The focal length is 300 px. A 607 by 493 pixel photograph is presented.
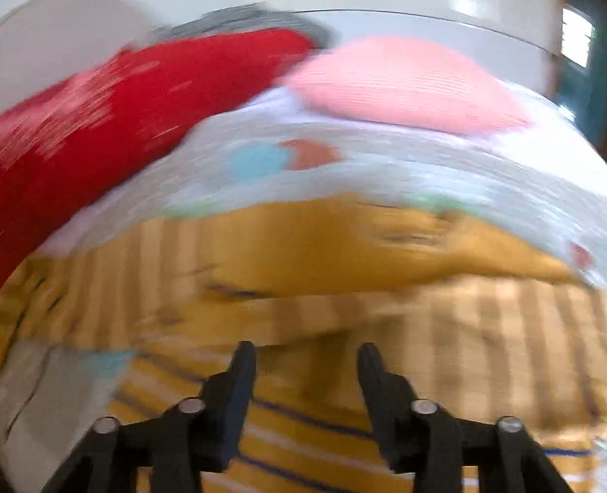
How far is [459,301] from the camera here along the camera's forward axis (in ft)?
0.705

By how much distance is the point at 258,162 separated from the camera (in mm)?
419

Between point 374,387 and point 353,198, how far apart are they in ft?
0.881

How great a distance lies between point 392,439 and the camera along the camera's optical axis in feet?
0.211

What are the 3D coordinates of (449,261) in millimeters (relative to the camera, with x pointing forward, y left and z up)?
(244, -130, -12)

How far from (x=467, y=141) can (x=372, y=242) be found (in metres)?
0.333

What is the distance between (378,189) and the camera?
0.352m

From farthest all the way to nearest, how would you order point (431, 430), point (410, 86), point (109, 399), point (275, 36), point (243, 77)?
1. point (275, 36)
2. point (243, 77)
3. point (410, 86)
4. point (109, 399)
5. point (431, 430)

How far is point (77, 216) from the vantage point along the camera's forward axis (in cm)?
39.4

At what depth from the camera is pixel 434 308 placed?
0.215 meters

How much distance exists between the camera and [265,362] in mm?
199

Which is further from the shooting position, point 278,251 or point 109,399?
point 278,251

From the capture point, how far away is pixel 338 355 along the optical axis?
194mm

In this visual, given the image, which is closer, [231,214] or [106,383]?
[106,383]

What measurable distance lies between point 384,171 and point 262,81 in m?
0.501

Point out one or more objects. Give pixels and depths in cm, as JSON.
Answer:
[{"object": "folded sleeve", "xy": [480, 340], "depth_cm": 19.0}, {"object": "sweater", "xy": [320, 480], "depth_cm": 13.8}]

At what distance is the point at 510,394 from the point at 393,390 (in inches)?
6.13

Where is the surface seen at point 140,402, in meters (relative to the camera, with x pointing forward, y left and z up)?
(0.172, 0.120, -0.111)
